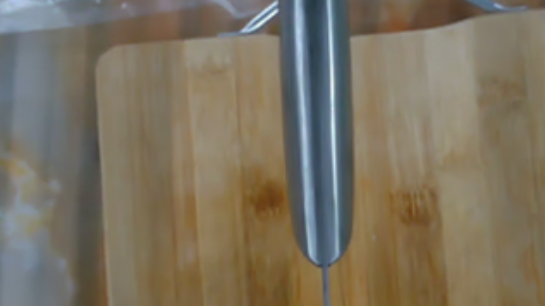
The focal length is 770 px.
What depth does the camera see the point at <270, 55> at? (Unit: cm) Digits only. 33.4
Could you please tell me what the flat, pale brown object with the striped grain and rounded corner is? It is a wooden cutting board.
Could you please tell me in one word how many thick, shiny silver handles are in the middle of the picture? One
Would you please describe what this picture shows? A shiny metal handle with a thin strip of metal at its lower end is seen over a light wooden cutting board, with some clear plastic off to the left.
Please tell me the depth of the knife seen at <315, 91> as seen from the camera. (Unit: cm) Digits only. 16.5
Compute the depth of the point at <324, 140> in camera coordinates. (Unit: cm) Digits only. 16.6
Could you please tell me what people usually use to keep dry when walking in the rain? An umbrella or a raincoat
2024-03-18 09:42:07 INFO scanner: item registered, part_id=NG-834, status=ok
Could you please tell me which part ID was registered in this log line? The part ID is NG-834.
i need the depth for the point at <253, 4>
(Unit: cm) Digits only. 34.9
